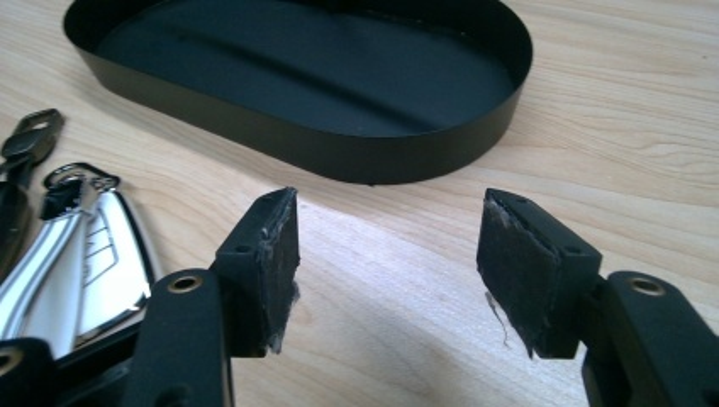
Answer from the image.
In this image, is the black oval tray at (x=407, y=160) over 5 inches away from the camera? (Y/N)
Y
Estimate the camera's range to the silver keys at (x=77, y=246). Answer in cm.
Around 13.2 centimeters
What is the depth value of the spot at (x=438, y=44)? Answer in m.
Around 0.239 meters
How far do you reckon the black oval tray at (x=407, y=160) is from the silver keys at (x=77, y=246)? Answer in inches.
Around 5.1 inches
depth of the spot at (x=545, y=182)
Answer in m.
Around 0.169 meters
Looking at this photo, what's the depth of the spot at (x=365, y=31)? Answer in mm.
Around 253 millimeters
